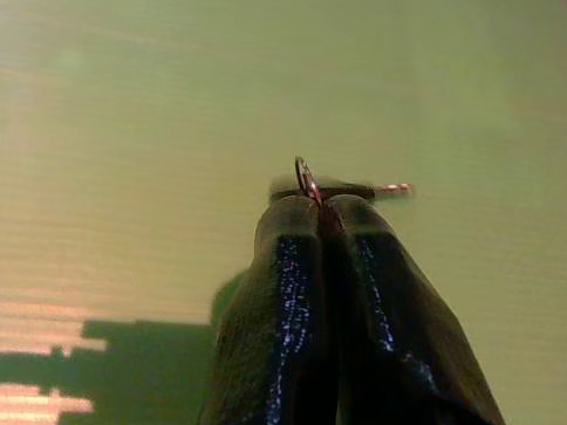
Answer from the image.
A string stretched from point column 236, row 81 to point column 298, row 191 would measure 0.045 metres.
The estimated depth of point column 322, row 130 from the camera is 0.148 metres.
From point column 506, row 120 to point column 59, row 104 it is 0.153 metres.
